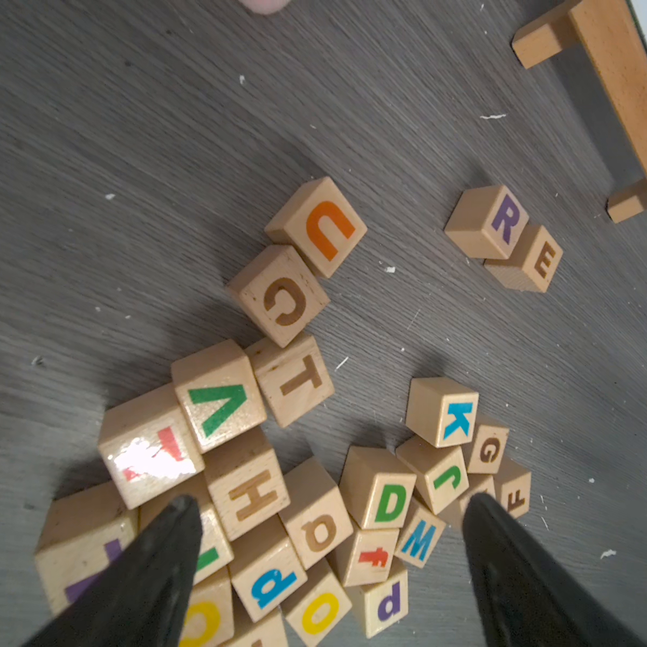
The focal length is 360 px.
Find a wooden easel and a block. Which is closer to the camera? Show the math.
Wooden easel: pixel (598, 23), depth ≈ 18.3 cm
Block: pixel (317, 223), depth ≈ 15.1 cm
Compare the depths: 15.1 < 18.3
Answer: block
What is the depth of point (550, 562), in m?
0.065
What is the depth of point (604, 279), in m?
0.312
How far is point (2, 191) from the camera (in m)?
0.126
